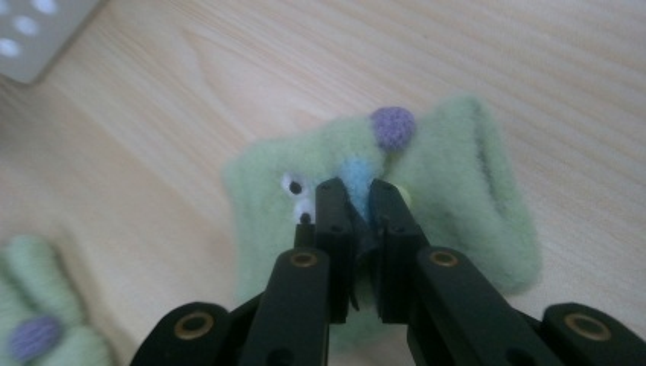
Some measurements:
If you had to point to where the plush toy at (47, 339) isn't, would you point left or right of centre? right
Turn the image a quarter turn counterclockwise. Which of the plush toy or the purple ear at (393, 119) would then be further left? the purple ear
Reading this photo right to left, which comes first, the plush toy or the purple ear? the purple ear
